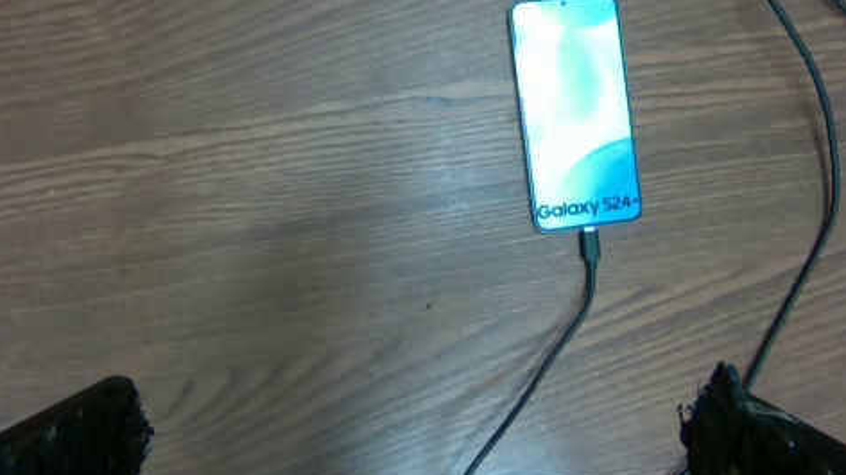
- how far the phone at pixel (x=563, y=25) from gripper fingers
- Around 13.8 inches to the phone.
